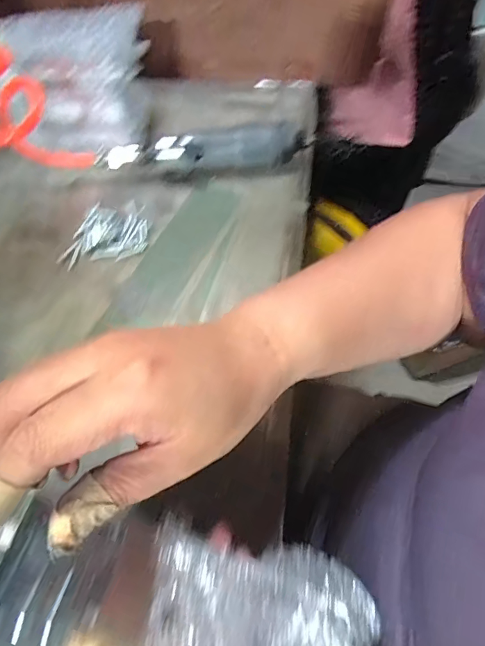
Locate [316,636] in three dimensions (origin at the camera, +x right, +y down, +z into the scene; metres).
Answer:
(0.036, 0.155, 0.203)

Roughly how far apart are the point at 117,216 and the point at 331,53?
0.379 metres

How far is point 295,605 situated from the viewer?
0.693 ft

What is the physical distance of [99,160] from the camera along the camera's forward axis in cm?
42.2

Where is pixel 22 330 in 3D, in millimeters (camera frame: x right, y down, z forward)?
(-180, 7, 336)

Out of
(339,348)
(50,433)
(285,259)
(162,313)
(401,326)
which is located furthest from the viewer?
(285,259)

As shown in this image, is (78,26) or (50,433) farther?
(78,26)

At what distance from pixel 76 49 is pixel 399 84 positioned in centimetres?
53.2

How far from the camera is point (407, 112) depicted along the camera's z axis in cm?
72.5

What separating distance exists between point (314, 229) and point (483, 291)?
25.30 inches

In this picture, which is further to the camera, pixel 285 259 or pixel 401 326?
pixel 285 259

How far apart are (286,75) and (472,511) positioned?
58.7 cm

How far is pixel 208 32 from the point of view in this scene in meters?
0.501

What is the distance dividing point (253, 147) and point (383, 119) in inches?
17.59

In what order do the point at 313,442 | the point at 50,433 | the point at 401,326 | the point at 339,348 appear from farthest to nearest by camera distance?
the point at 313,442
the point at 401,326
the point at 339,348
the point at 50,433

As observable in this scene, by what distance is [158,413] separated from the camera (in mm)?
152

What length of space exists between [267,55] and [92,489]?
1.932ft

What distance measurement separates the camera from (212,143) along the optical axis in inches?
16.34

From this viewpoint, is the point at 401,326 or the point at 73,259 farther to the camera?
the point at 73,259

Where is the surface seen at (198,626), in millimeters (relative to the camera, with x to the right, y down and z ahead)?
(-20, 135, 182)

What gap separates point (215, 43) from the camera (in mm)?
517

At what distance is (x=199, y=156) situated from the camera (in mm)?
414

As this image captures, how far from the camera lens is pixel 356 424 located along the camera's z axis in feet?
1.520
